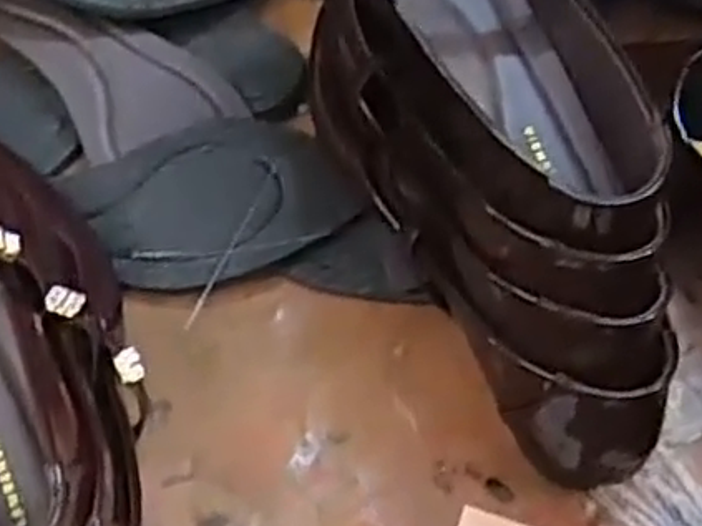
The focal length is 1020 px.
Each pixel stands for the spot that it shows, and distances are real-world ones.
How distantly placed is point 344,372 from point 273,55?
17.9cm

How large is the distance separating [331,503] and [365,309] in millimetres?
91

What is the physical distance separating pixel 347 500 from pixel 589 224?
0.16 meters

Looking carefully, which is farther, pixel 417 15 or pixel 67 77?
pixel 67 77

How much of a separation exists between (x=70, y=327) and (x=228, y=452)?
0.10m

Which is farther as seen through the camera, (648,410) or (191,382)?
(191,382)

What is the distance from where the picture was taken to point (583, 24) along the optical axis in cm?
39.3

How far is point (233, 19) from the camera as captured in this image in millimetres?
545

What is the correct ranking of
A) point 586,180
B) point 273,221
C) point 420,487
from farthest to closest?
point 273,221
point 420,487
point 586,180

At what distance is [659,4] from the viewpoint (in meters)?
0.56

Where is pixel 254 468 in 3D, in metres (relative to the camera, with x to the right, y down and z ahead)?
(-0.042, 0.088, 0.444)

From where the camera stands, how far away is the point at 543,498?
432 millimetres

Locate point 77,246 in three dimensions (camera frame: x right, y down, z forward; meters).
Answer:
(-0.126, -0.008, 0.464)

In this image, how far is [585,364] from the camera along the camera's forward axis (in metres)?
0.39

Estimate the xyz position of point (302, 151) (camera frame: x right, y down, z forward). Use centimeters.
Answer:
(-2.4, -5.5, 49.5)

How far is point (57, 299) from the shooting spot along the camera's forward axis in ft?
1.30

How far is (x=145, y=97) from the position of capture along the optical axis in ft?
1.71

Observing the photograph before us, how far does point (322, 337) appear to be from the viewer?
18.62 inches

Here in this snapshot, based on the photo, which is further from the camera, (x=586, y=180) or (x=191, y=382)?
(x=191, y=382)

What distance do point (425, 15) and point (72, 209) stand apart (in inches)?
7.59

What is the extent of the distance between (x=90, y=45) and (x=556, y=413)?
0.30 m

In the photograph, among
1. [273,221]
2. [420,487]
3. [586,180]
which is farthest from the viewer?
[273,221]

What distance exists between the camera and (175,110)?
52.1 cm
